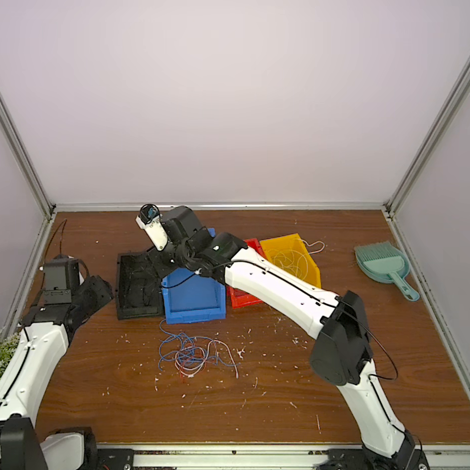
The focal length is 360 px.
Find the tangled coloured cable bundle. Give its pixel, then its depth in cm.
(188, 354), 88.6 cm
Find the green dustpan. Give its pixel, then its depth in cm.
(375, 260), 108.4 cm
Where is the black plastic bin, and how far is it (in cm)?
(139, 282), 103.8 cm
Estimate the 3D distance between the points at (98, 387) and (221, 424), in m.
0.304
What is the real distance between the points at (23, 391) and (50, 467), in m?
0.152
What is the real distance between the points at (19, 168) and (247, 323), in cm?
81.8
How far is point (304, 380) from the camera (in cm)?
86.7
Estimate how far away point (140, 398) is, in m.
0.849
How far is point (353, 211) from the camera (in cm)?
123.6
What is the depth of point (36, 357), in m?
0.518
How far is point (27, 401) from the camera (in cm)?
45.5
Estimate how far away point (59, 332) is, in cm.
57.3
